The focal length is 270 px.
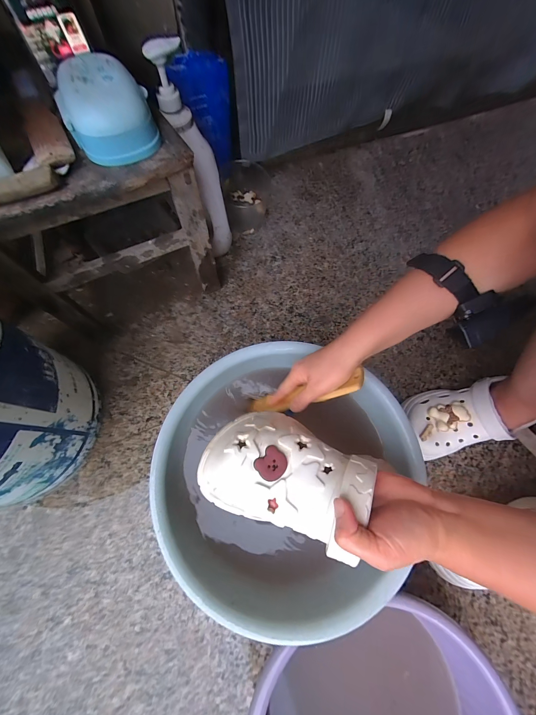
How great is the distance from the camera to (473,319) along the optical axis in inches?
11.00

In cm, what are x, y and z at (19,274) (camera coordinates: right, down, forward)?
(-32.8, -11.0, 35.3)

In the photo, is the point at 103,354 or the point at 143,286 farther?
the point at 143,286

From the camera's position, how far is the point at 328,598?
0.318m

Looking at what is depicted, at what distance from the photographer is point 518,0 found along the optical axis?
55.0 centimetres

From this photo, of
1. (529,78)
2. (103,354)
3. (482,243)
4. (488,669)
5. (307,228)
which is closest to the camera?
(482,243)

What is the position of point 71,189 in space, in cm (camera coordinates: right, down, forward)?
(-22.0, -18.8, 30.0)

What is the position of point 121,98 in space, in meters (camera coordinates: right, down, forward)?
(-0.157, -0.277, 0.286)

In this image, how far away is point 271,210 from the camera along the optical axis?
65.6 centimetres

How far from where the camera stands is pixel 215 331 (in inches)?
21.45

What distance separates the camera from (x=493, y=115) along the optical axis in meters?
0.809

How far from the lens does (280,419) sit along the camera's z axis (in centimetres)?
32.0

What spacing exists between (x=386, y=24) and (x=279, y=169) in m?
0.352

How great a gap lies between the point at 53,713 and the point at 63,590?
0.427 feet

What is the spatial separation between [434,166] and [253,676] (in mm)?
1121

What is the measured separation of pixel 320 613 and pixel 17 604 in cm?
43.1

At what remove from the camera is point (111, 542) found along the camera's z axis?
415 mm

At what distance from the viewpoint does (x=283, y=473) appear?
10.42 inches

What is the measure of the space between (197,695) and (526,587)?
435 mm

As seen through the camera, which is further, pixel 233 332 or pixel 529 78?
pixel 529 78

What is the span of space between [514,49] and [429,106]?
0.216 m

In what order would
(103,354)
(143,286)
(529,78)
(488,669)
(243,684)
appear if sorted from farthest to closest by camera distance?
(529,78) → (143,286) → (103,354) → (243,684) → (488,669)

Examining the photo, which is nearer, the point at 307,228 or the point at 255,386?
the point at 255,386
